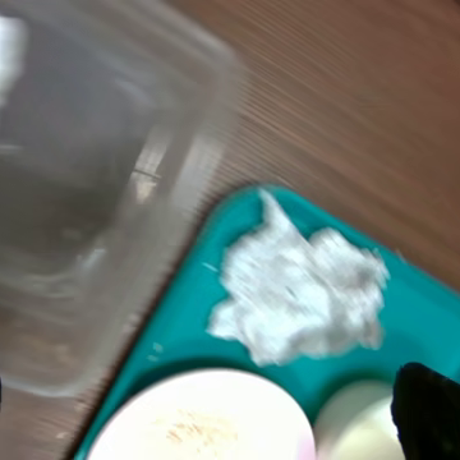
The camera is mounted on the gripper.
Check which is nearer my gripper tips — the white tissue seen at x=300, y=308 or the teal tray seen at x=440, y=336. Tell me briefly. The closer one is the white tissue.
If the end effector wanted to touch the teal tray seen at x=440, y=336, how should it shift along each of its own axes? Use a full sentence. Move the gripper 22.1 cm to the right, 18.0 cm down and 22.6 cm forward.
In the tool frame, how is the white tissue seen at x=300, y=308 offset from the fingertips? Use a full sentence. The gripper should go 7.9 cm to the right, 12.3 cm down and 19.2 cm forward.
